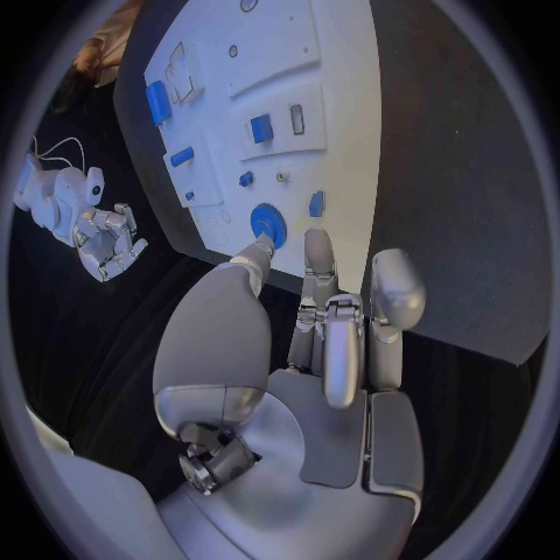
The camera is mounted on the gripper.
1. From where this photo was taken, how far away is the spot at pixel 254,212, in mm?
Roughly 212 mm from the viewpoint.
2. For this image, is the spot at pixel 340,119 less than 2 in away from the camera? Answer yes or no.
No
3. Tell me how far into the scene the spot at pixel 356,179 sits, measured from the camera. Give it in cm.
Maybe 13.3 cm.
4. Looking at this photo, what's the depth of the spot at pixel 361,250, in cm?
Somewhere near 17.7 cm.
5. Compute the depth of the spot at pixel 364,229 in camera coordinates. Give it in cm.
The depth is 15.9 cm.
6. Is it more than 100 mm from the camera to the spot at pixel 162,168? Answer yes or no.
Yes
